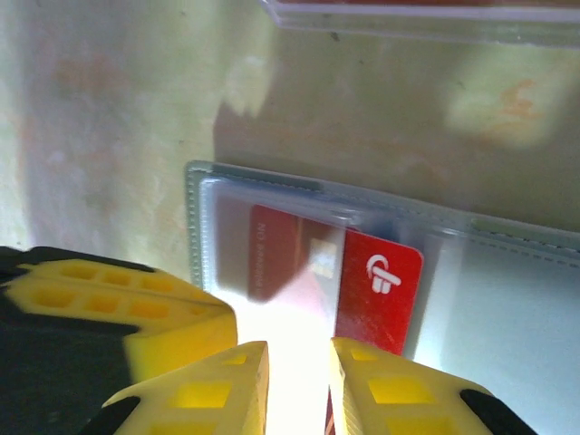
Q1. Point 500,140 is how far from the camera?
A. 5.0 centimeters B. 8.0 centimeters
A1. B.

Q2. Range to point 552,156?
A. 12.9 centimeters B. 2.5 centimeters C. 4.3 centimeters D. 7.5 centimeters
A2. D.

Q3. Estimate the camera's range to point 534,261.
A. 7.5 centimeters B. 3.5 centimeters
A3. A.

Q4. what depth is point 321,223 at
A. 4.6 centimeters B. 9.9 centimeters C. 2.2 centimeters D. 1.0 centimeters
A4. B.

